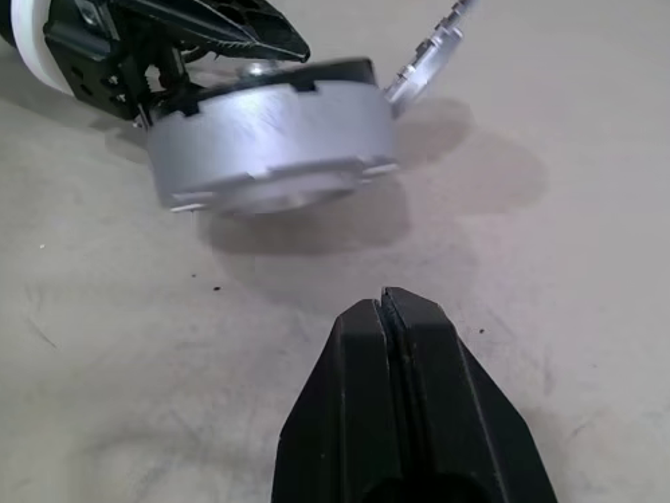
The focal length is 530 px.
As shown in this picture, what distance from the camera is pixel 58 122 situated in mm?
264

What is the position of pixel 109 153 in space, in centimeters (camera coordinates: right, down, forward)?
(-10.7, -4.7, 25.4)

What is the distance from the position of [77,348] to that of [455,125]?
8.78 inches

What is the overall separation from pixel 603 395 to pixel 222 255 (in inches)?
6.29

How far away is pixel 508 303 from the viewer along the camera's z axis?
0.737ft

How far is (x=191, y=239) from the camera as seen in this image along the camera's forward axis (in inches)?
8.73

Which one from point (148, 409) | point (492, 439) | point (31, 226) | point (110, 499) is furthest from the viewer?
point (31, 226)

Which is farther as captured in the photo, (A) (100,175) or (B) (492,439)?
(A) (100,175)

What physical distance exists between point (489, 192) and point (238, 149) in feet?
0.52

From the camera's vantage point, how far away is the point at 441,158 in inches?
11.06

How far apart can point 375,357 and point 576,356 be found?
0.17 metres

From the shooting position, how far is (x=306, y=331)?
7.84 inches

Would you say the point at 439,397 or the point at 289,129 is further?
the point at 289,129

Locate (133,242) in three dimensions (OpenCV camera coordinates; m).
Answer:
(-0.083, -0.004, 0.217)

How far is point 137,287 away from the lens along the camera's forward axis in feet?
0.66

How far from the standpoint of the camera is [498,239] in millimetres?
250

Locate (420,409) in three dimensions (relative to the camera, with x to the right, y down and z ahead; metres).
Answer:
(0.011, 0.020, 0.064)

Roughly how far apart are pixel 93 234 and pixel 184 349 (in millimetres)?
70

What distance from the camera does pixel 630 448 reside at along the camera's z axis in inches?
7.32

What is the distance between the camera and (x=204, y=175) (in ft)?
0.52

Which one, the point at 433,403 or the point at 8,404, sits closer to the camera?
the point at 433,403

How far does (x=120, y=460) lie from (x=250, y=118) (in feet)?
0.36

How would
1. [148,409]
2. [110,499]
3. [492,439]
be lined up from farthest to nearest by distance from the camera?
[148,409] → [110,499] → [492,439]
